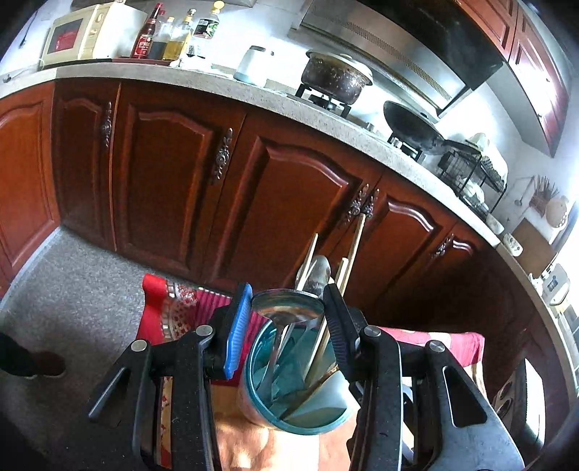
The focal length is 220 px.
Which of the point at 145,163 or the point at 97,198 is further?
the point at 97,198

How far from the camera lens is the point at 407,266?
0.806m

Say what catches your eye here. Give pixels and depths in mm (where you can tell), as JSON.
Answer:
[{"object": "red patterned cloth", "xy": [467, 344]}, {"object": "round teal-rimmed utensil holder", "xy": [290, 399], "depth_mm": 176}]

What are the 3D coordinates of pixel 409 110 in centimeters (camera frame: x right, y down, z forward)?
(45.0, -46.4, 63.3)

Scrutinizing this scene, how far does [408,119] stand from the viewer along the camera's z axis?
0.657 meters

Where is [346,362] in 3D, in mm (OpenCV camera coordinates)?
(22, 47, 72)

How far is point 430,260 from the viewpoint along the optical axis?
78.6cm

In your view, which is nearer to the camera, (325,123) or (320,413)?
(320,413)

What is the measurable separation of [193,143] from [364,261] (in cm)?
68.7

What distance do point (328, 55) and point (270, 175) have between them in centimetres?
44.3

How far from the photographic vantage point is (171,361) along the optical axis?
6.5cm

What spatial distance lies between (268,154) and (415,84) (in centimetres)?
90.6

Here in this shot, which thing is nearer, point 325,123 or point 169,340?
point 169,340

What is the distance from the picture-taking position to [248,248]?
0.746 meters

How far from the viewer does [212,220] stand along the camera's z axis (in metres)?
0.676

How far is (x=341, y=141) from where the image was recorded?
509 mm

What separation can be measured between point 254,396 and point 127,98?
28.56 inches

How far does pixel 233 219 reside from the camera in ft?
2.211
